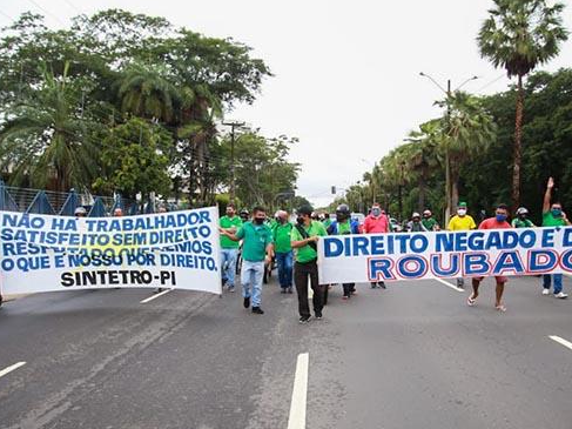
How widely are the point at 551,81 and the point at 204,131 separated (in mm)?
26874

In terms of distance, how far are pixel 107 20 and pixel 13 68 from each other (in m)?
8.50

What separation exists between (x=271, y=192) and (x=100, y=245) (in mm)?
64470

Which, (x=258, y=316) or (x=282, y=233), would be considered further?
(x=282, y=233)

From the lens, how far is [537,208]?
37.1 meters

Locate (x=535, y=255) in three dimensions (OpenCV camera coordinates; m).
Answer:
(4.67, 0.77, 7.89)

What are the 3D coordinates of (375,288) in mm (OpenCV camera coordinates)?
(2197, 1813, 10668)

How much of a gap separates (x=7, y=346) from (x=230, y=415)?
4.19m

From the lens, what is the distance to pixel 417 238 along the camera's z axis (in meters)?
8.05

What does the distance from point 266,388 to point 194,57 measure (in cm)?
4202

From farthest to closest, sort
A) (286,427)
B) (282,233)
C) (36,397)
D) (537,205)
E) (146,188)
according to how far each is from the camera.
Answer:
1. (537,205)
2. (146,188)
3. (282,233)
4. (36,397)
5. (286,427)

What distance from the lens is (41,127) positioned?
26887 mm

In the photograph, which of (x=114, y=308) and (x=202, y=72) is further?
(x=202, y=72)

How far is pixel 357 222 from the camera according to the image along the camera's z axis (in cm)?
1582

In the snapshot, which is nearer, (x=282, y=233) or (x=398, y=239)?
(x=398, y=239)

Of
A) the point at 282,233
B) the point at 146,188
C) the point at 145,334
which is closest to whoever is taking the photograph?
the point at 145,334

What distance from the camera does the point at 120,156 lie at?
2448 cm

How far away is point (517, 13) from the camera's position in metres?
22.3

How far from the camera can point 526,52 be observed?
71.5ft

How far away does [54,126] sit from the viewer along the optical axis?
26788mm

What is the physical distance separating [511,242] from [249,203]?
63.0 metres

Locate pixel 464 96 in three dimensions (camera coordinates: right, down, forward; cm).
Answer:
(1205, -785, 2964)

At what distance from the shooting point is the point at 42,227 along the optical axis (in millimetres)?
9333
